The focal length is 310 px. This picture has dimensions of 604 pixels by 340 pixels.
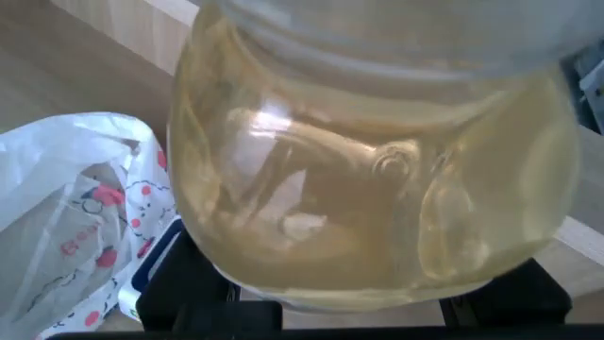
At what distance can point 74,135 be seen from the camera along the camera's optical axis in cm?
40.9

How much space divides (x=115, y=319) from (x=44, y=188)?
0.203m

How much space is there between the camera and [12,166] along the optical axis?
37.5 centimetres

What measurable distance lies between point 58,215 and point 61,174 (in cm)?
5.8

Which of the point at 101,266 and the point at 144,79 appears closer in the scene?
the point at 101,266

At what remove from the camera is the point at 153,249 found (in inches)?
14.11

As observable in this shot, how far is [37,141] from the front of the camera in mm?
382

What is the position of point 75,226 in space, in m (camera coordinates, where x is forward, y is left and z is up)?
(0.406, 0.300, -0.077)

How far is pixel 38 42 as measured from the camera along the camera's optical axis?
61.2 cm

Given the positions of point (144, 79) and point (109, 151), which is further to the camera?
point (144, 79)

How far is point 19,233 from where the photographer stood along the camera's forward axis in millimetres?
376

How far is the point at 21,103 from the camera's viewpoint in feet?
1.653

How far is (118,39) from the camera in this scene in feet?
2.106

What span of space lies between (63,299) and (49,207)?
130 millimetres

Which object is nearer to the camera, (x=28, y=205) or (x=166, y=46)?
(x=28, y=205)

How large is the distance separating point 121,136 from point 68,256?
169 mm

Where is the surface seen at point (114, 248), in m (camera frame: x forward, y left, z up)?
(0.395, 0.242, -0.104)
